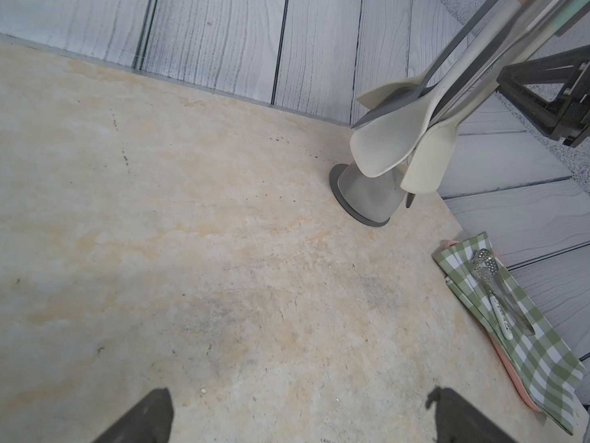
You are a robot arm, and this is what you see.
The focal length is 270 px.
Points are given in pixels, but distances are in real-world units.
The estimated distance from the spot at pixel [197, 103] to the spot at pixel [369, 335] is 15.2 inches.
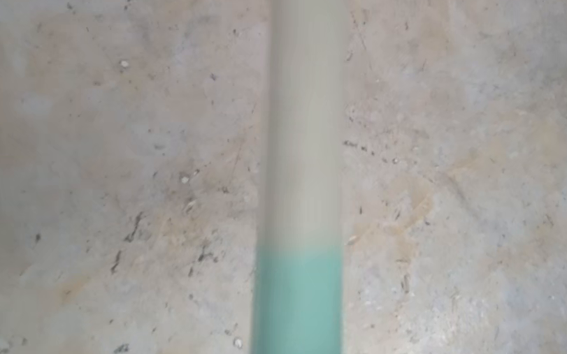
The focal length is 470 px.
The estimated distance from the spot at pixel [85, 177] to the spot at pixel [480, 136] is 8.2 inches.
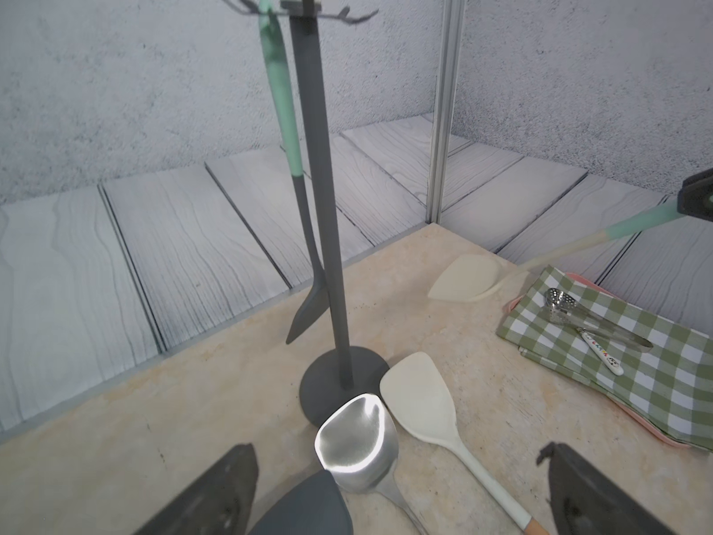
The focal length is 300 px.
The estimated distance from the spot at pixel [49, 404] to the spot at pixel [51, 466] is 3.3 inches.
